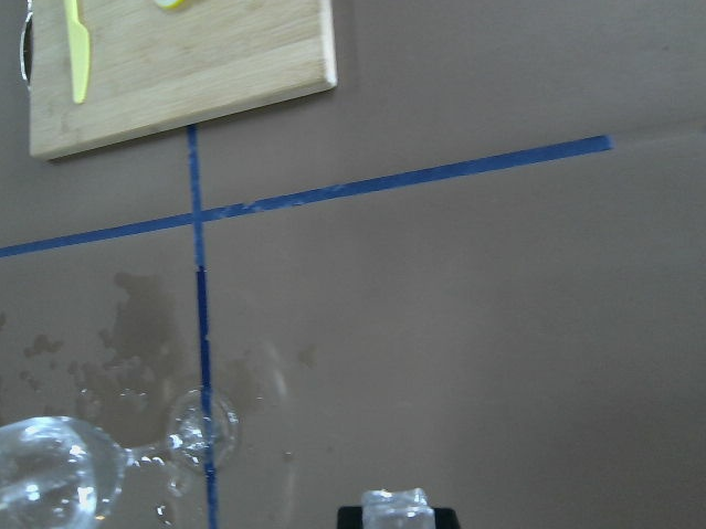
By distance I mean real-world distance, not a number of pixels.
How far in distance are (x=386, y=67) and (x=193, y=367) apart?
11.32 inches

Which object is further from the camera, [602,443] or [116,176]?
[116,176]

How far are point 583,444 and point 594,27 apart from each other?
266 millimetres

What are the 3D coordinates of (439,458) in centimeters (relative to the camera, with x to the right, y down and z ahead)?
(5.9, 13.3, 34.9)

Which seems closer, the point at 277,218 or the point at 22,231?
the point at 277,218

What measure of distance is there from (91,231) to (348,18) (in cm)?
30.8

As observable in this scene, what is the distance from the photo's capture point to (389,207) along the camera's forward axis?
375 mm

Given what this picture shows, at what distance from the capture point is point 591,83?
32.8 cm

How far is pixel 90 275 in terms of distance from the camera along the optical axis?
485 mm

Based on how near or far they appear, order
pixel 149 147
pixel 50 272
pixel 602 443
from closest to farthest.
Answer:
pixel 602 443
pixel 149 147
pixel 50 272

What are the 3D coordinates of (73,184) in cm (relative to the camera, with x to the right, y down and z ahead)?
(-27.5, -7.8, 50.2)

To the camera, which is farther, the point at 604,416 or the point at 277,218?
the point at 277,218

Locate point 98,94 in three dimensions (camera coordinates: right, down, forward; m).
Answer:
(-0.236, -0.158, 0.474)

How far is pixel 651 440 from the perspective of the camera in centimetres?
30.3

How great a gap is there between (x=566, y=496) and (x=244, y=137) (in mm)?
354

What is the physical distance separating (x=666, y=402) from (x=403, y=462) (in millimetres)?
170

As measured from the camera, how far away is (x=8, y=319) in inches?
20.68

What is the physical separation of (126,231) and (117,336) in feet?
0.317

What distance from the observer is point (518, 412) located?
33.2 cm

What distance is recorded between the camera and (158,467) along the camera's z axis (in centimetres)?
43.8

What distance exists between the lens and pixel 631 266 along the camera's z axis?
31.2 cm

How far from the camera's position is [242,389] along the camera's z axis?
1.351 ft

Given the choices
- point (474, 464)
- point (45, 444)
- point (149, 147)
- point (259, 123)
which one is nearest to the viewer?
point (45, 444)
